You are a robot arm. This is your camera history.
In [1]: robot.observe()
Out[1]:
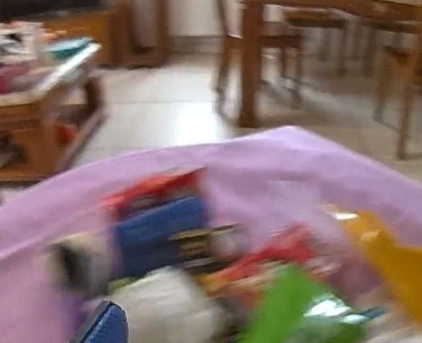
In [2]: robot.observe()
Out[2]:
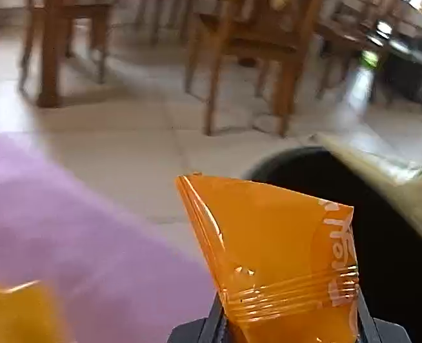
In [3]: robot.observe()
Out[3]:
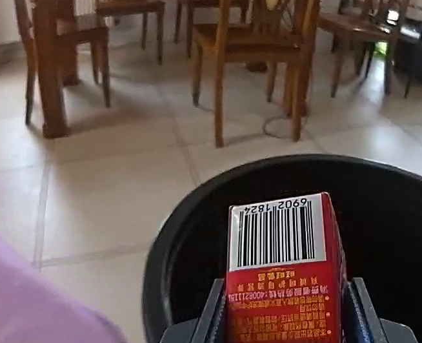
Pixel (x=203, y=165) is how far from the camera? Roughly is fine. 162 cm
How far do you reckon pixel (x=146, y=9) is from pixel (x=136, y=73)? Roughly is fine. 45 cm
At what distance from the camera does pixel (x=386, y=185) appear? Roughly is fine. 30 cm
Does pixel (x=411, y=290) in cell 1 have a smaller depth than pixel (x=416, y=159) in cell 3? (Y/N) Y
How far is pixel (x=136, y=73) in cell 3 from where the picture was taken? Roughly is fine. 249 cm
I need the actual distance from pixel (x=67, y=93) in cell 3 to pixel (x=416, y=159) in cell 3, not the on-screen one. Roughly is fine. 195 cm
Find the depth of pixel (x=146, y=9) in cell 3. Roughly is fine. 249 cm
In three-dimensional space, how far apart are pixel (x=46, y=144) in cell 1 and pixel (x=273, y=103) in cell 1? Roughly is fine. 133 cm
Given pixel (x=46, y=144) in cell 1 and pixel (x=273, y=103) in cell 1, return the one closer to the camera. Pixel (x=46, y=144) in cell 1
